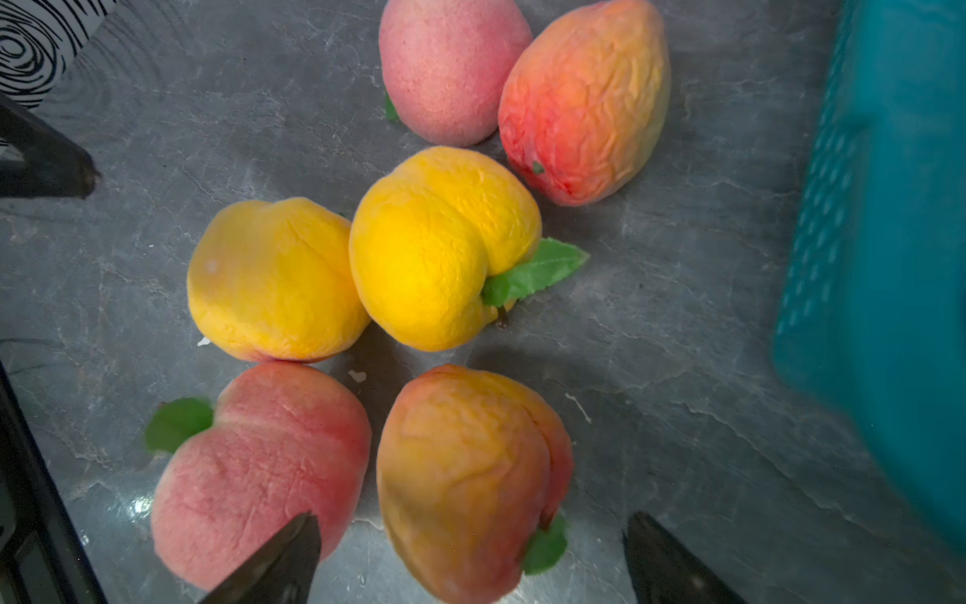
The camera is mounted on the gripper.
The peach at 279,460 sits 7.1 cm from the gripper's fingertips.
